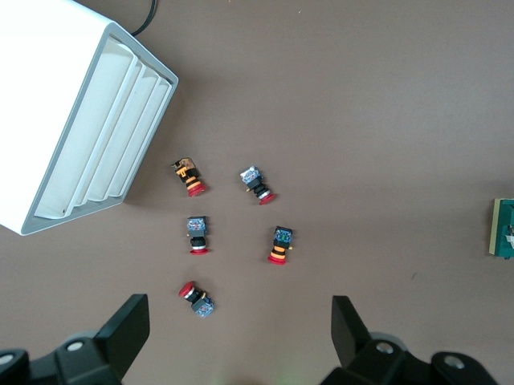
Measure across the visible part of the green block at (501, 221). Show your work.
Actual size ≈ 11.9 cm
Opposite edges: (501, 199), (501, 256)
Apparent size = 256 − 199 = 57 px
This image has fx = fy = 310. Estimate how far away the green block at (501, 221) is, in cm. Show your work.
Distance = focal length × actual size / apparent size = 310 × 11.9 / 57 = 64.7 cm
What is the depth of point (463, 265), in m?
0.68
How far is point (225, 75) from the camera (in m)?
0.63
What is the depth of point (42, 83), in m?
0.36
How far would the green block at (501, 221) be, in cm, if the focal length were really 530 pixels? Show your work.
Distance = focal length × actual size / apparent size = 530 × 11.9 / 57 = 110.6 cm
